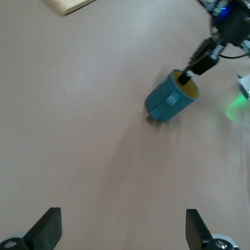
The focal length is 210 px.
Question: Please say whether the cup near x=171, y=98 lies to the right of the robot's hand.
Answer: yes

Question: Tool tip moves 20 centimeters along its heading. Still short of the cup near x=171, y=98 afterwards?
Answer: yes

